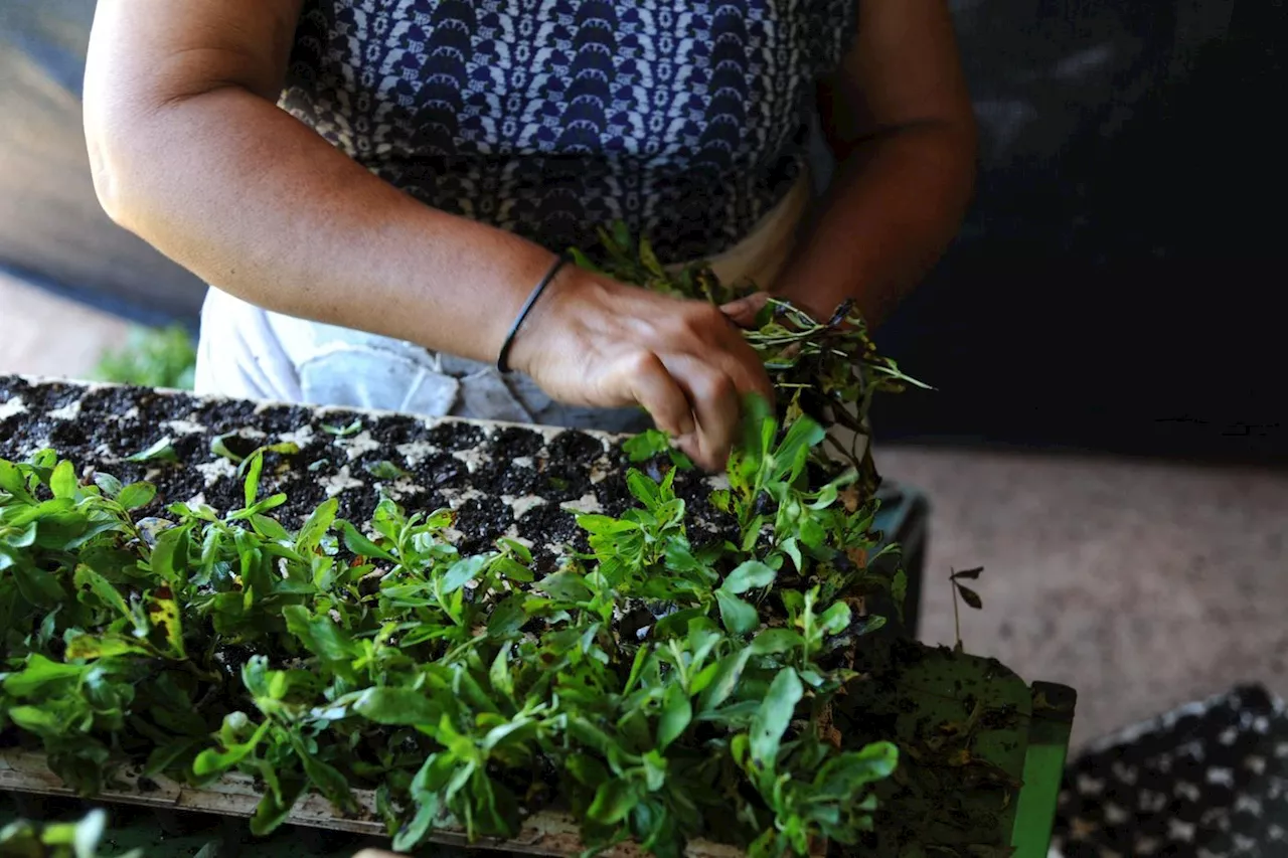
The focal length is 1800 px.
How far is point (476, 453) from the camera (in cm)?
88.6
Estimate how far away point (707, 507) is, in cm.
84.4
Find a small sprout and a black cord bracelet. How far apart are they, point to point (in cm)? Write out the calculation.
Small sprout: at (965, 596), depth ≈ 88.1 cm
Black cord bracelet: at (527, 310), depth ≈ 86.1 cm
Offset across the image ≈ 25.5 cm
Depth offset = 88.1 − 86.1 = 2.0 cm
Distance = √(offset across the image² + depth offset²) = √(25.5² + 2.0²) = 25.6 cm
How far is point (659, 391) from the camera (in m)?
0.824
